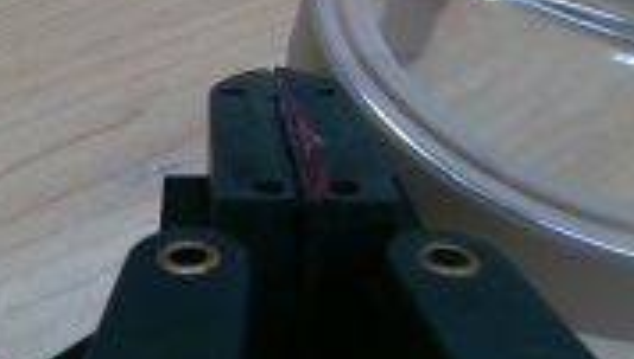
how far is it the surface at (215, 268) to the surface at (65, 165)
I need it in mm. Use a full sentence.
The 3D distance between the surface at (215, 268) and the surface at (65, 165) comes to 134 mm.
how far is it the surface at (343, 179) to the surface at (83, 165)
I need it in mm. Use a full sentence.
The 3D distance between the surface at (343, 179) and the surface at (83, 165) comes to 126 mm.
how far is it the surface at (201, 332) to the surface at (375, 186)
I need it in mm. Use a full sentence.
The 3D distance between the surface at (201, 332) and the surface at (375, 186) comes to 28 mm.
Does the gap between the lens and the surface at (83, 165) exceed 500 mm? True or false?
False
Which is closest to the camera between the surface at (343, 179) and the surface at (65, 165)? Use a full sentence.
Of the two, the surface at (343, 179) and the surface at (65, 165), the one nearest the camera is the surface at (343, 179).
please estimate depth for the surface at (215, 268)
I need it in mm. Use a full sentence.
Looking through the camera, the surface at (215, 268) is about 71 mm away.
